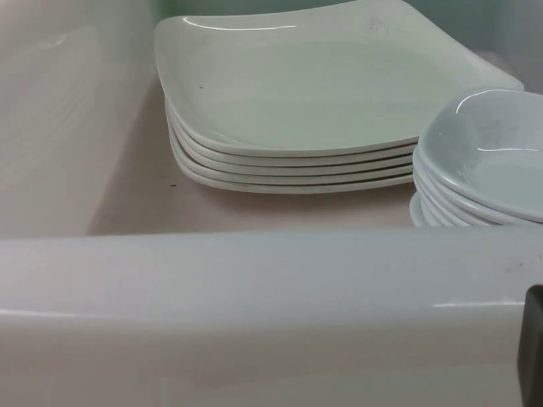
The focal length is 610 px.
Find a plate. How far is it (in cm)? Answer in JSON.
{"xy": [322, 82], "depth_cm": 48.9}
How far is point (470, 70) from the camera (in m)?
0.471
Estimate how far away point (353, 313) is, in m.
0.130
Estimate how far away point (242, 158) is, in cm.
35.3
